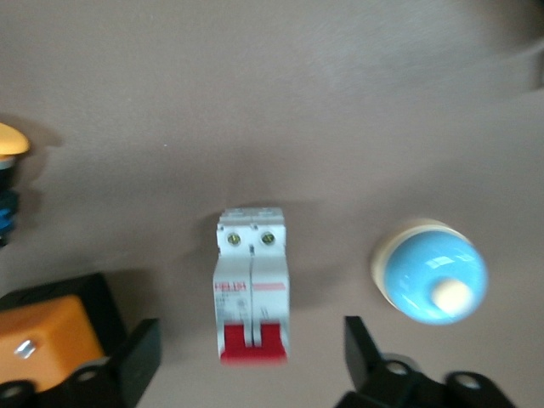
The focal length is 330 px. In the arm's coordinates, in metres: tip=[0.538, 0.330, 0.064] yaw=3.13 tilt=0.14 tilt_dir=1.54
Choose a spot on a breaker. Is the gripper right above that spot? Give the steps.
Breaker: at (251, 290)
Spot straight below the gripper: (252, 325)
Gap right in the image: about 0.000 m
Gap up in the image: about 0.022 m
Image right, in the arm's axes = (cos(yaw), sin(yaw)) = (cos(3.13), sin(3.13)) = (-1.000, 0.012)
Image up, in the arm's axes = (-sin(yaw), cos(yaw)) = (-0.012, -1.000)
Move = gap right * image right + gap up * image up = 0.000 * (-1.000, 0.012) + 0.022 * (-0.012, -1.000) = (0.000, -0.022) m
Goal = tip + move = (0.538, 0.330) + (0.000, -0.022) = (0.538, 0.308) m
Length of the move = sqrt(0.000^2 + (-0.022)^2) = 0.022 m
Lined up (within 0.02 m)? 0.022 >= 0.02, so no
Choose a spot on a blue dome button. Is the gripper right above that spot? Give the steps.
Blue dome button: at (429, 281)
Spot straight below the gripper: (252, 325)
Gap right in the image: about 0.099 m
Gap up in the image: about 0.010 m
Image right, in the arm's axes = (cos(yaw), sin(yaw)) = (cos(3.13), sin(3.13)) = (-1.000, 0.012)
Image up, in the arm's axes = (-sin(yaw), cos(yaw)) = (-0.012, -1.000)
Move = gap right * image right + gap up * image up = 0.099 * (-1.000, 0.012) + 0.010 * (-0.012, -1.000) = (-0.099, -0.009) m
Goal = tip + move = (0.538, 0.330) + (-0.099, -0.009) = (0.439, 0.321) m
Length of the move = sqrt((-0.099)^2 + (-0.009)^2) = 0.099 m
Lined up (within 0.02 m)? 0.099 >= 0.02, so no
